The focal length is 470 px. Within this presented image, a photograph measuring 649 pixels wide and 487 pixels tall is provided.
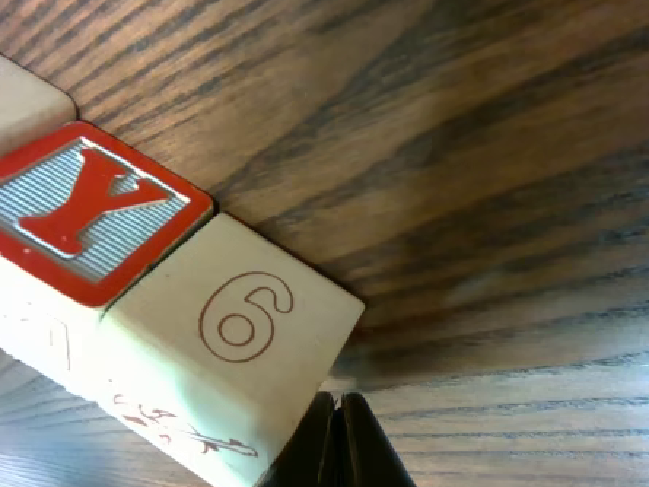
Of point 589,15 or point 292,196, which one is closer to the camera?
point 589,15

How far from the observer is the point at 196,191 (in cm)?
8.6

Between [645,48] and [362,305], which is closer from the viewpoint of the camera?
[645,48]

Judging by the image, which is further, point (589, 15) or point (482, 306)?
point (482, 306)

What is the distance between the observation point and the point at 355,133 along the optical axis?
0.219 feet

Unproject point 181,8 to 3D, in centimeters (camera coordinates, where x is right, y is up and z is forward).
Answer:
(-2.0, 3.3, 6.6)

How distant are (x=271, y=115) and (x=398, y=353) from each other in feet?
0.16

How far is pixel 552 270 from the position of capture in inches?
2.62

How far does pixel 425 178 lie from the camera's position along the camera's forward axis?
66 millimetres

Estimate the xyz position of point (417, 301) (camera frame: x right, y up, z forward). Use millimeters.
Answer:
(16, -10, 80)

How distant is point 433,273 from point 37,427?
0.756ft

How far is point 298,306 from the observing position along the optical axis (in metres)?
0.08

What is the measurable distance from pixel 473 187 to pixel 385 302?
28 mm

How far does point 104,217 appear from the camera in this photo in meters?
0.08

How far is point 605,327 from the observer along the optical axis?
0.07 m

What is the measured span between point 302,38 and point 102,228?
0.04 m

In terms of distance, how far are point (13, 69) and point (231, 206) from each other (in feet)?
0.15

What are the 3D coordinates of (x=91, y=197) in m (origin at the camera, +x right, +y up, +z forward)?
(-0.040, 0.008, 0.081)

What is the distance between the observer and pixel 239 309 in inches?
3.05

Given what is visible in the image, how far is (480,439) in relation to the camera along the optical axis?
95 mm

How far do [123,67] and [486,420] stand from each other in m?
0.09
